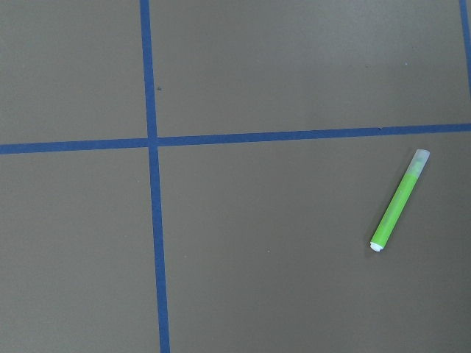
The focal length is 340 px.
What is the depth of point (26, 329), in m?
0.345
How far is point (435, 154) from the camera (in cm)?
42.1
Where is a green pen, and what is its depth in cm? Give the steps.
Position in the image: (378, 242)
Edge pixels: (374, 250), (424, 150)
Span in the image = √((424 − 374)² + (250 − 150)²) = 112 px
Actual span ≈ 13.6 cm
Depth = focal length × actual span / span in the image = 340 × 13.6 / 112 = 41.3 cm
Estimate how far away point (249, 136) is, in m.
0.390
